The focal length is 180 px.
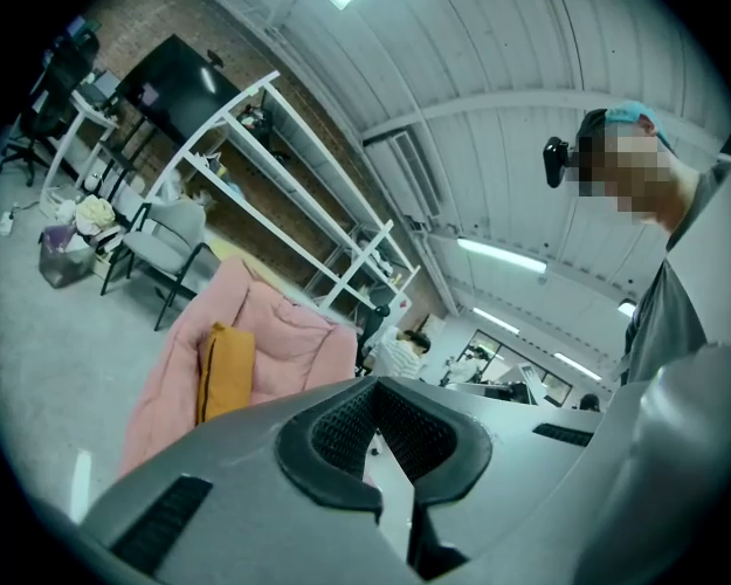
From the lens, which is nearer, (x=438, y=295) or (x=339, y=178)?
(x=339, y=178)

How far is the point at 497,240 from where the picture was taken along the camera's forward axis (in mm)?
2105

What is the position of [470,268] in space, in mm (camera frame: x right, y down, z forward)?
(2189, -493, 3286)

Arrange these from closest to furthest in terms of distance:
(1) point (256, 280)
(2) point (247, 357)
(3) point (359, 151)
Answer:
(2) point (247, 357) → (1) point (256, 280) → (3) point (359, 151)

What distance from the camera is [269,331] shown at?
575mm

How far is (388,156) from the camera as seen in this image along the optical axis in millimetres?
1807

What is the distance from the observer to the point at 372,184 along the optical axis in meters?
2.374

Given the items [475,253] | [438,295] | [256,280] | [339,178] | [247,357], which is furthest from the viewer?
[438,295]

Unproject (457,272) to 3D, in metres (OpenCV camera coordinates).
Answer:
(2.166, -0.476, 3.794)

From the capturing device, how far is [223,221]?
5.116 feet

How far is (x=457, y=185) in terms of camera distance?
6.033ft

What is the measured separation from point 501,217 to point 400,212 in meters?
1.544

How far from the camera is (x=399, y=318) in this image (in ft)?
10.130

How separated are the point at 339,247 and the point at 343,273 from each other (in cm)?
42.3

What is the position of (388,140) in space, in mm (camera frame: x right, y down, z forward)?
(255, -1738, 1612)

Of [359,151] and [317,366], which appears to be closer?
[317,366]

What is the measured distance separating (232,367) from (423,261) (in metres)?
3.754

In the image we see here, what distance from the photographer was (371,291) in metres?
3.178

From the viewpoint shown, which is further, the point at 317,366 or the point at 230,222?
the point at 230,222

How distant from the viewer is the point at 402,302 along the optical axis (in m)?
2.990

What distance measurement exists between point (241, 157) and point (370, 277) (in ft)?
8.303

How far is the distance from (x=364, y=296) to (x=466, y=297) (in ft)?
10.489

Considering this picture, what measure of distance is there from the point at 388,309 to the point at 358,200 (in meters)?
1.473
